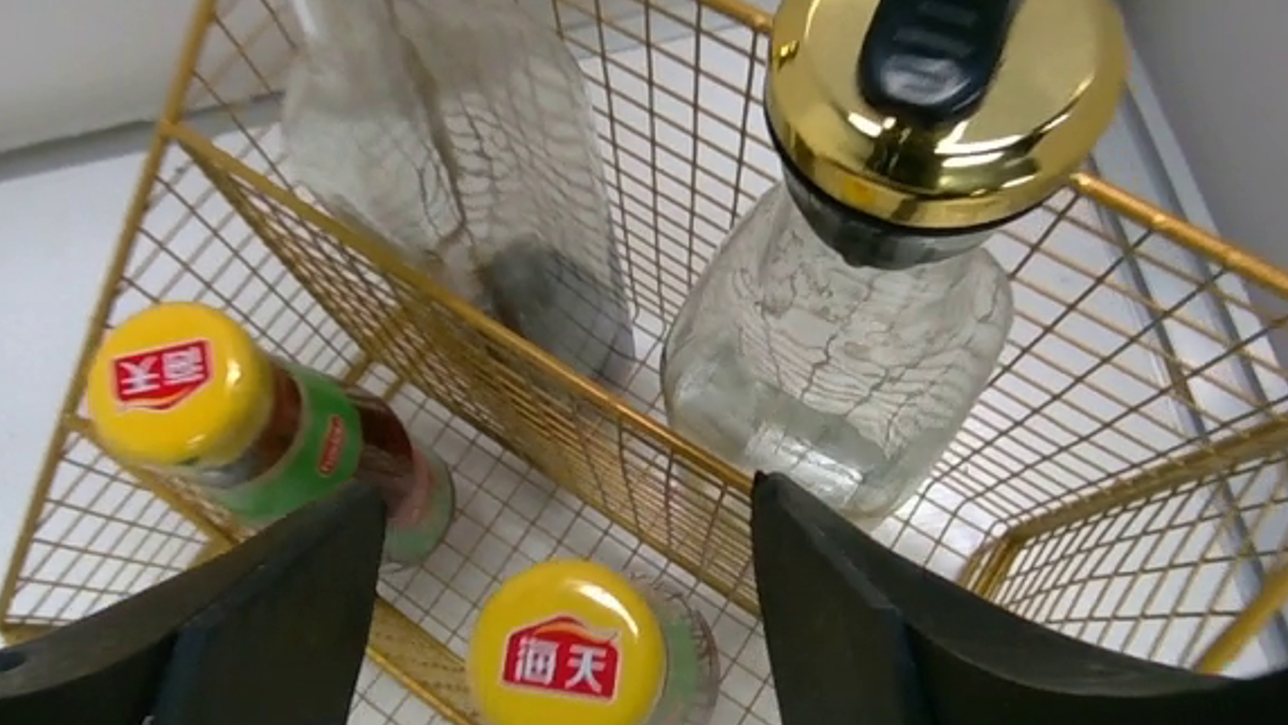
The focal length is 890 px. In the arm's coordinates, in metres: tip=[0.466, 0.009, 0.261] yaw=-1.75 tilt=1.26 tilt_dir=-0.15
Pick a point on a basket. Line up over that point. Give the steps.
Basket: at (1120, 487)
Where the gripper would land: (647, 641)
Error right in the image ≈ 0.139 m
Error up in the image ≈ 0.026 m
Image right, in the arm's axes = (cos(yaw), sin(yaw)) = (cos(-1.75), sin(-1.75)) = (-0.178, -0.984)
Image up, in the arm's axes = (-sin(yaw), cos(yaw)) = (0.984, -0.178)
Move = error right × image right + error up × image up = 0.139 × (-0.178, -0.984) + 0.026 × (0.984, -0.178) = (0.001, -0.141) m
Target = tip + move = (0.466, 0.009) + (0.001, -0.141) = (0.467, -0.132) m
Distance to move = √(0.001² + (-0.141)²) = 0.141 m
Already lined up (within 0.02 m)? 0.141 ≥ 0.02, so no
